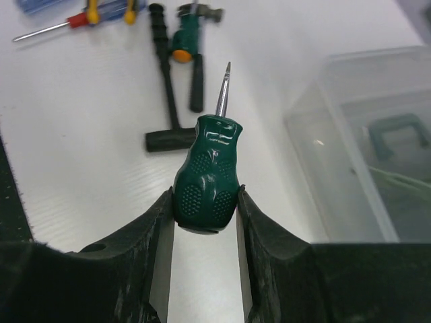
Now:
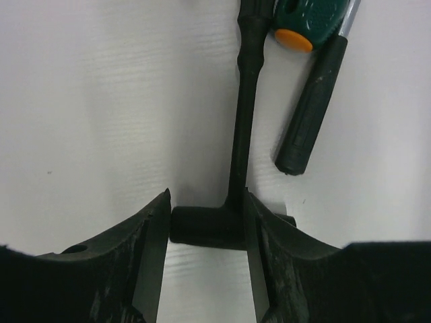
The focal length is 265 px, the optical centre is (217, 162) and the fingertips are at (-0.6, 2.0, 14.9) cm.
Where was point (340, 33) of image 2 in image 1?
[199, 52]
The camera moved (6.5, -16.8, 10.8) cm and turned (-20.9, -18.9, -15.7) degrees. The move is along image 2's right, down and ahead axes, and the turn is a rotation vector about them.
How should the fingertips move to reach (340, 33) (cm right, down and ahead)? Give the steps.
In image 1: (199, 52)
Lens distortion: small
With the camera's turn undone = (199, 52) rotated by (20.9, 18.9, 15.7) degrees = (354, -88)
Disparity in y = -88 - 33 = -121 px
Pixels from centre = -88 - 162 = -250 px
Depth = (focal length × move down - pixels from centre × move ahead) / disparity = (265 × (-16.8) - (-250) × 10.8) / (-121) = (-4452 - (-2700)) / (-121) = -1752 / (-121) = 14.5 cm
Right of the camera ≈ 6.8 cm
Down from the camera ≈ -7.2 cm
From the fingertips = (right, down, depth) - fingertips = (6.8, -7.2, 14.5) - (-0.6, 2.0, 14.9) = (7.4, -9.2, -0.4) cm
Between the fingers? no
